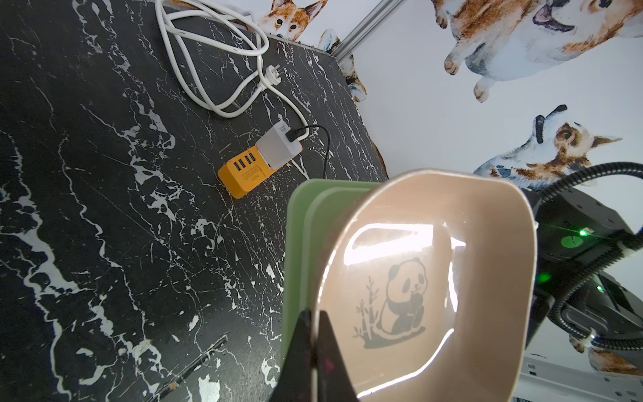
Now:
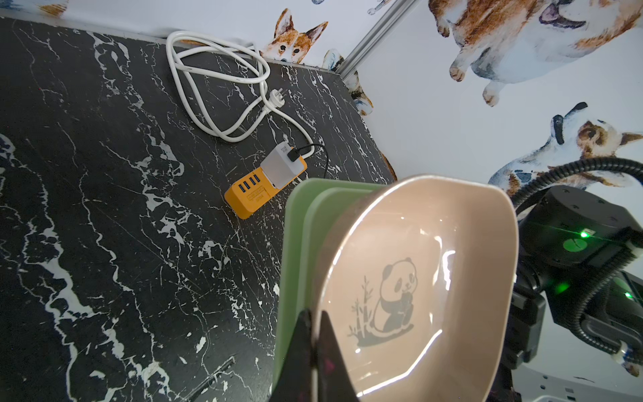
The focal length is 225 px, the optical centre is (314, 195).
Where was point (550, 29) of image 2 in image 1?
[542, 30]
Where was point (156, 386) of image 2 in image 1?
[148, 364]
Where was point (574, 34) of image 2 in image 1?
[563, 37]
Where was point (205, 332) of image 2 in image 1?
[197, 310]
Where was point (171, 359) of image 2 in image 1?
[163, 337]
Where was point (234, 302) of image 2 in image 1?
[227, 281]
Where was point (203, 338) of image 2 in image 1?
[196, 316]
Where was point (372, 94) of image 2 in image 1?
[365, 82]
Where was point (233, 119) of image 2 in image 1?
[228, 93]
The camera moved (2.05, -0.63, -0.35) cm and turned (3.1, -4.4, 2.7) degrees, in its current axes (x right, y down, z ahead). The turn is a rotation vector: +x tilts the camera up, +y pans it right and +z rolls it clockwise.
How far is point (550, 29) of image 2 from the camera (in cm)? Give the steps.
Same point in image 1: (542, 30)
Lens distortion: small, but non-square pixels can throw off triangulation
Estimated depth ≈ 46.7 cm
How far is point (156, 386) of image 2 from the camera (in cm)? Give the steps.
Same point in image 1: (148, 364)
Lens distortion: small, but non-square pixels can throw off triangulation
Estimated depth ≈ 22.2 cm
